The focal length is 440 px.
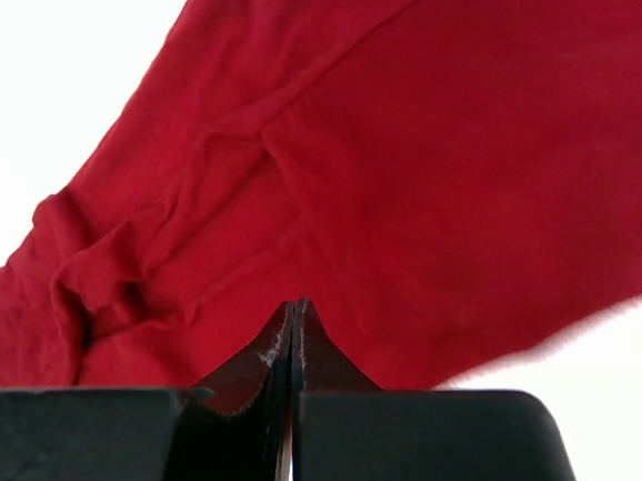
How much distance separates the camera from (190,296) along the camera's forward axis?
0.261 m

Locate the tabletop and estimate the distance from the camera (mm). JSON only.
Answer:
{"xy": [57, 59], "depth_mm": 298}

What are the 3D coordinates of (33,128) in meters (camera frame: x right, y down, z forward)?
(-0.214, -0.083, 0.322)

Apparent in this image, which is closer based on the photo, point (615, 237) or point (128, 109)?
point (615, 237)

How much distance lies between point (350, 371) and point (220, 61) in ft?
0.645

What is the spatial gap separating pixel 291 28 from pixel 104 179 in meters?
0.155

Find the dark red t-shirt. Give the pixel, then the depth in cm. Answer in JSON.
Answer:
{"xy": [422, 148], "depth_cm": 19.3}

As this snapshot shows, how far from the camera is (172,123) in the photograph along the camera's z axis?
24.9 centimetres

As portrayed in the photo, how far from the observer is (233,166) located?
230mm

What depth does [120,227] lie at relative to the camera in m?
0.266

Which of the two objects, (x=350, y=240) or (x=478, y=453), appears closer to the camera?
(x=478, y=453)

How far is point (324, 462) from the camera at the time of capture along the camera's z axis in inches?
1.17

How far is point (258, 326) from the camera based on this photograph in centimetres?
24.1

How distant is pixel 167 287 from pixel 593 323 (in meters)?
0.224

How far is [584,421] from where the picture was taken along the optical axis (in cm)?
17.9

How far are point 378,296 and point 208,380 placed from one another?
5.24 inches

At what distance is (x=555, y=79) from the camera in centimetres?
16.7

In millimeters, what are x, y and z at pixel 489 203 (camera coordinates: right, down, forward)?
(69, -15, 182)

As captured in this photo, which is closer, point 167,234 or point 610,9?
point 610,9
